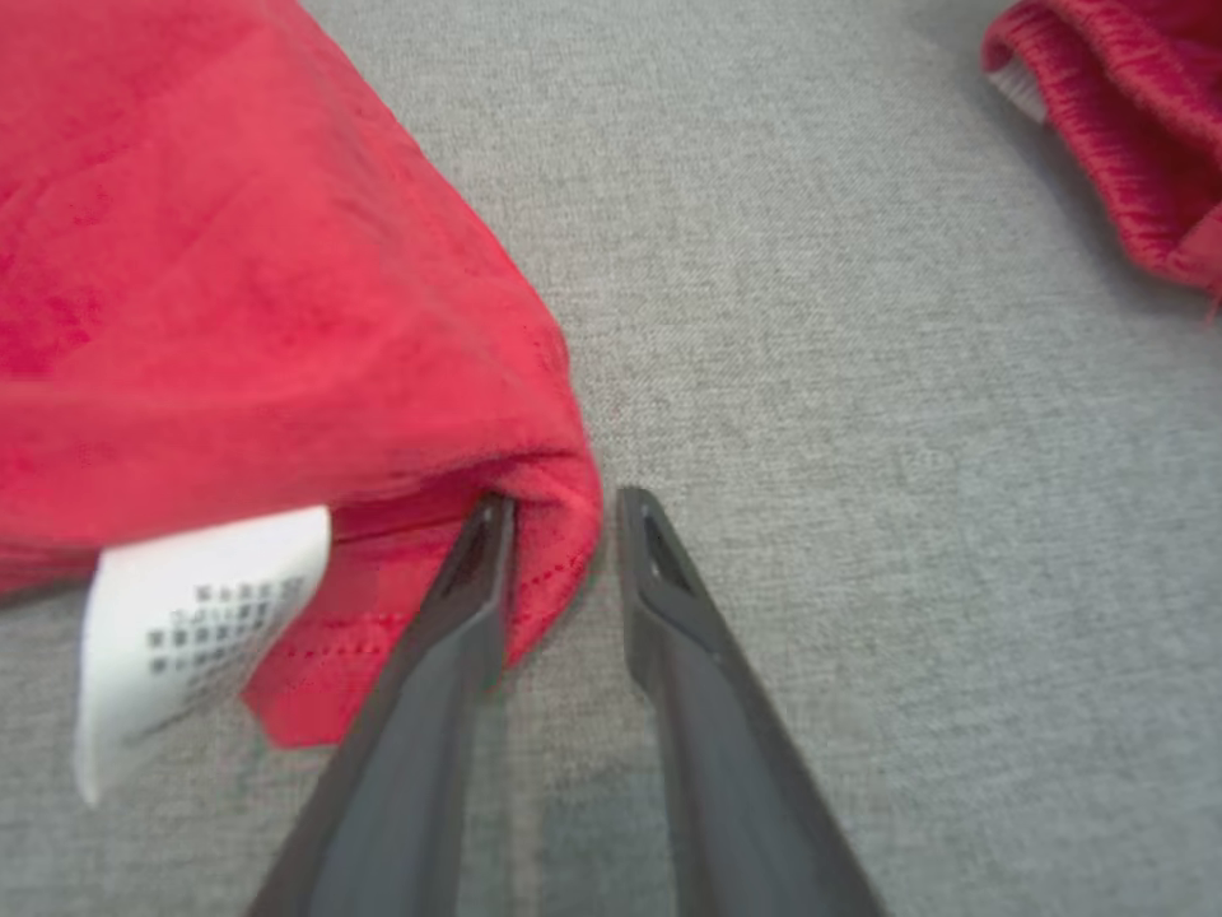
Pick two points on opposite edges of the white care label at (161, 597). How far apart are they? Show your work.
Actual size ≈ 2.2 cm
Opposite edges: (121, 545), (236, 693)
Apparent size = √((236 − 121)² + (693 − 545)²) = 187 px
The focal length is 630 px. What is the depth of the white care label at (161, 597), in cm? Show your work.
Depth = focal length × actual size ÷ apparent size = 630 × 2.2 ÷ 187 = 7.4 cm
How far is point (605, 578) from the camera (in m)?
0.101
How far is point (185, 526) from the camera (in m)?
0.074
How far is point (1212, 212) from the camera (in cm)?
10.8
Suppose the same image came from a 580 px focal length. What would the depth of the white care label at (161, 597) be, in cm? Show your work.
Depth = focal length × actual size ÷ apparent size = 580 × 2.2 ÷ 187 = 6.8 cm
